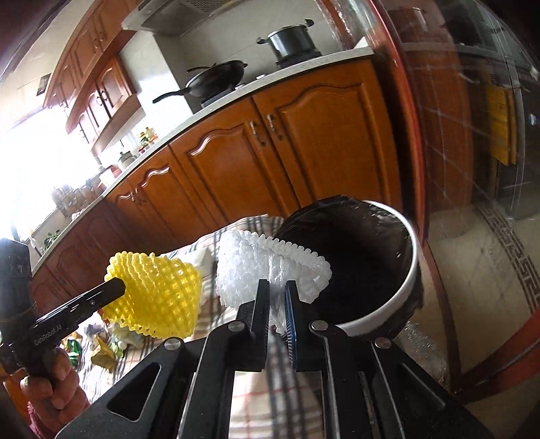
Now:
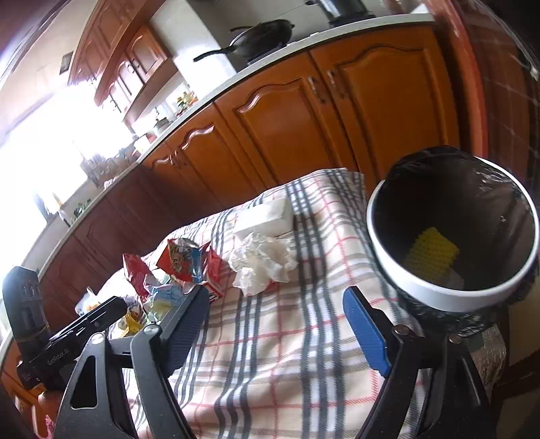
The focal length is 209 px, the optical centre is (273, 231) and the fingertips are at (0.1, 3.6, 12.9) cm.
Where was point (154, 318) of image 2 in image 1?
[116, 339]
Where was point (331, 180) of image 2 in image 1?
[249, 228]
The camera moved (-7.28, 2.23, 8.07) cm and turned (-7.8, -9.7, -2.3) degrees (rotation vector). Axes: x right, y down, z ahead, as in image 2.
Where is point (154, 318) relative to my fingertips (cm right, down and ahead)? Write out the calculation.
Same point in image 1: (116, 339)
Lens distortion: too large to triangulate
Depth by eye ≈ 21.5 cm
Right of the camera ≈ -15.0 cm
Down from the camera ≈ 11.0 cm
From the fingertips = (right, down, depth) − fingertips = (-15.0, 11.0, 21.5) − (0.1, 3.6, 12.9) = (-15.1, 7.4, 8.6) cm
If I closed now, would that point be between the fingertips? no
